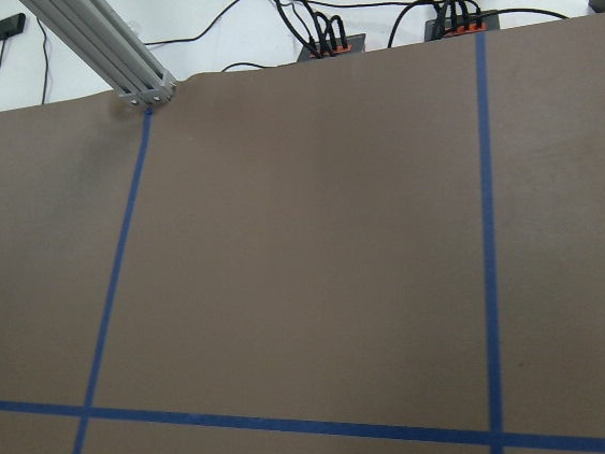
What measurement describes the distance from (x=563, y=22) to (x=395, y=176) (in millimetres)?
242

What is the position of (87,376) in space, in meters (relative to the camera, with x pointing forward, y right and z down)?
(0.490, -0.209, 0.145)

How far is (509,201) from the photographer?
0.452m

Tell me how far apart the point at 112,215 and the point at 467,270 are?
0.376 meters

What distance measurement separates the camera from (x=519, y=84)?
49.0 cm

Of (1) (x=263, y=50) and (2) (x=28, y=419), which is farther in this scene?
(1) (x=263, y=50)

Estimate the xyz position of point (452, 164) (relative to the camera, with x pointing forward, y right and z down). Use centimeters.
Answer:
(47.8, 14.6, -6.1)

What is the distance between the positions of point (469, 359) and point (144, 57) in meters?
0.452

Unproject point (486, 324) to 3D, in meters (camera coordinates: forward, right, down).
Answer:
(0.420, 0.157, 0.083)

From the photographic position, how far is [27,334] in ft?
1.711

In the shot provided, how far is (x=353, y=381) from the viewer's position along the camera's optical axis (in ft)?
1.411

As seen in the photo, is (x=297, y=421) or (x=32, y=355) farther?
(x=32, y=355)

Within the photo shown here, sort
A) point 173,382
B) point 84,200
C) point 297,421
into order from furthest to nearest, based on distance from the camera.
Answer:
point 84,200, point 173,382, point 297,421

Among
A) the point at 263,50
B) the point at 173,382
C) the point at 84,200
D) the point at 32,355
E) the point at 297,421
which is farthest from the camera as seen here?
the point at 263,50

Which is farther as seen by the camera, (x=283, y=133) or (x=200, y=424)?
(x=283, y=133)

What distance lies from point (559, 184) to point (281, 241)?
0.871 ft

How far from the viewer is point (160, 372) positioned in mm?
474

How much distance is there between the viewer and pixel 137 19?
2.637 ft

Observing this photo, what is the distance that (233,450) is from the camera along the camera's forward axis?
1.423 ft

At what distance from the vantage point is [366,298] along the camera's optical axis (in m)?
0.452

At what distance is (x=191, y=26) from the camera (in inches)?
30.29

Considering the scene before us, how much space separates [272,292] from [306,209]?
0.293 ft

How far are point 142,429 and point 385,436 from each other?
0.221 metres
